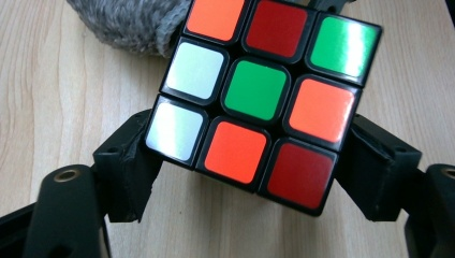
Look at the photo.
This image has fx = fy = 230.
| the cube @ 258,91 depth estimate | 62 millimeters |
